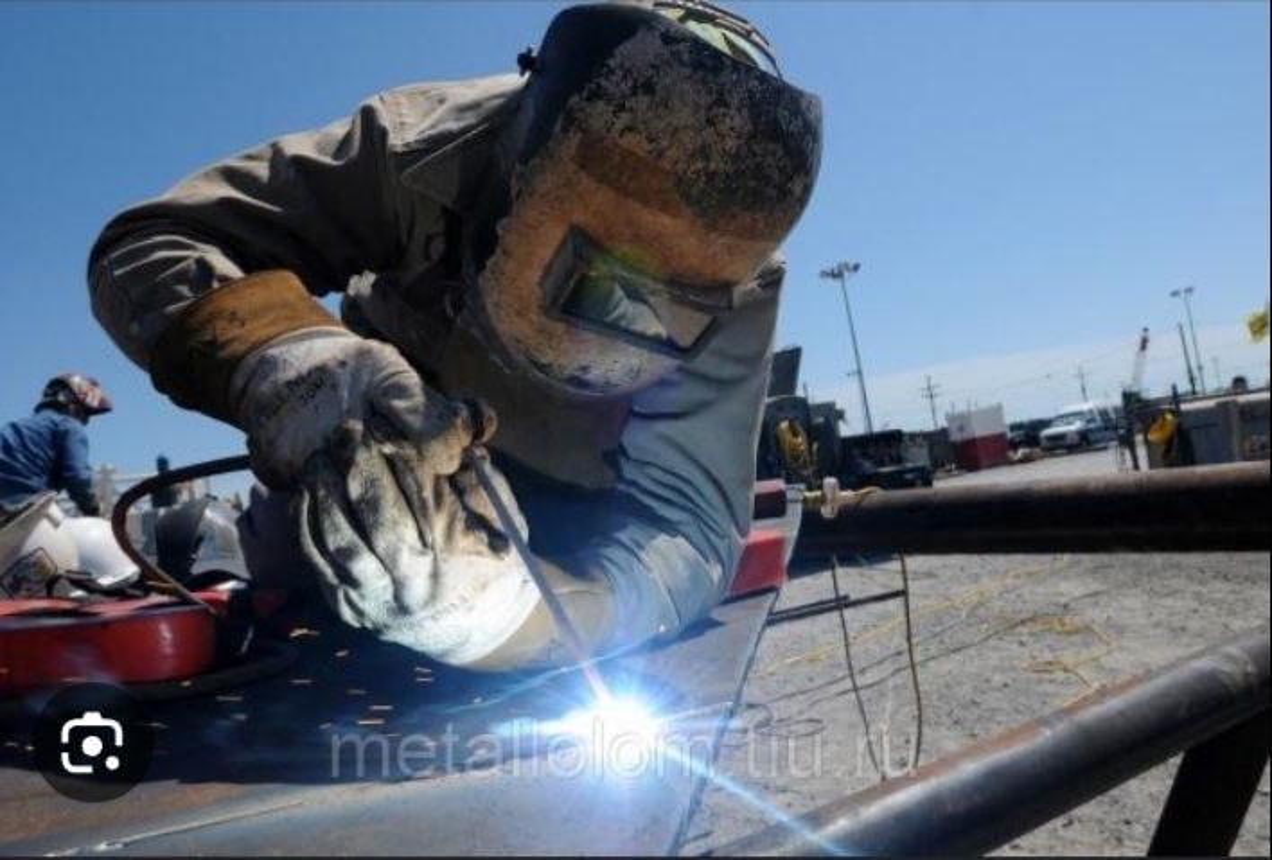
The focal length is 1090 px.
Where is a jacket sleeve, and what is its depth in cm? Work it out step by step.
Position in the image: (685, 482)
Opposite edges: (624, 643), (775, 263)
Size in the image = √((775 − 624)² + (643 − 263)²) = 409 px
Actual size ≈ 39.8 cm
Distance = focal length × actual size / size in the image = 1090 × 39.8 / 409 = 106.1 cm
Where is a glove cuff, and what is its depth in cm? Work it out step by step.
Position in the image: (229, 336)
Opposite edges: (157, 388), (302, 284)
Size in the image = √((302 − 157)² + (388 − 284)²) = 178 px
Actual size ≈ 13.8 cm
Distance = focal length × actual size / size in the image = 1090 × 13.8 / 178 = 84.5 cm
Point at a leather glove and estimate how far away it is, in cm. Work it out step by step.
Position in the image: (336, 399)
Opposite edges: (230, 394), (469, 413)
Size in the image = √((469 − 230)² + (413 − 394)²) = 240 px
Actual size ≈ 16.6 cm
Distance = focal length × actual size / size in the image = 1090 × 16.6 / 240 = 75.4 cm
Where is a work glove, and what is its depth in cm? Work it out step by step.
Position in the image: (432, 557)
Opposite edges: (306, 471), (579, 658)
Size in the image = √((579 − 306)² + (658 − 471)²) = 331 px
Actual size ≈ 21.9 cm
Distance = focal length × actual size / size in the image = 1090 × 21.9 / 331 = 72.1 cm
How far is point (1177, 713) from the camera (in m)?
0.733
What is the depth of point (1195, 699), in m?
0.743
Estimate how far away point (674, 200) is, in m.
0.805
